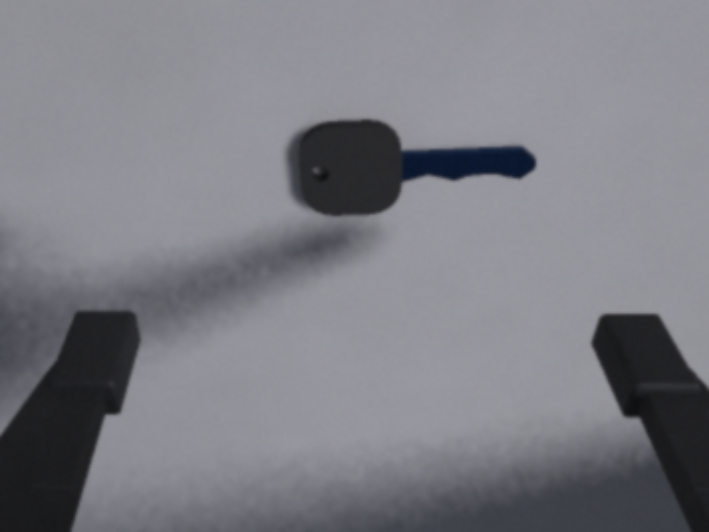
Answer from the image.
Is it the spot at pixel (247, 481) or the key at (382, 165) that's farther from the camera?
the spot at pixel (247, 481)
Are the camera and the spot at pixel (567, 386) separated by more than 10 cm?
yes
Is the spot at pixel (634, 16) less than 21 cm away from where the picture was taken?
yes
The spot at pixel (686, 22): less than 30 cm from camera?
yes
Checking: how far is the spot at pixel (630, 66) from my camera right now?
16 cm
